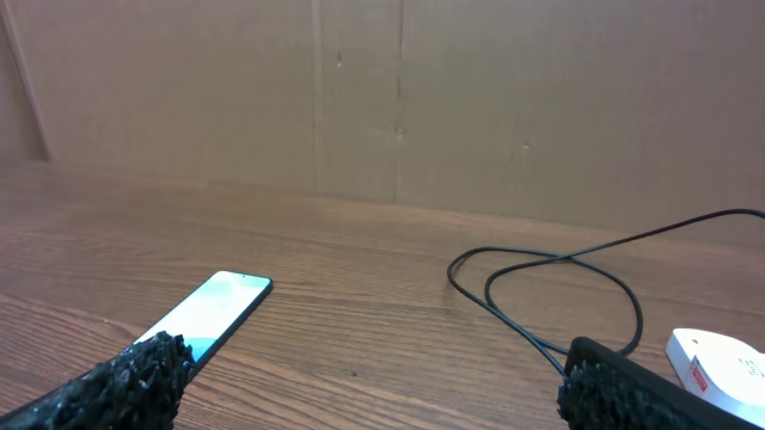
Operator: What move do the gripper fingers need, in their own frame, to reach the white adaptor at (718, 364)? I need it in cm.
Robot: Right: 23.4 cm, then down: 13.5 cm, then forward: 12.8 cm
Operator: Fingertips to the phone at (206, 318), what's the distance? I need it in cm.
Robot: Approx. 33.7 cm
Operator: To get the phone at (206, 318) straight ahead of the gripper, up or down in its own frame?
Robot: Down
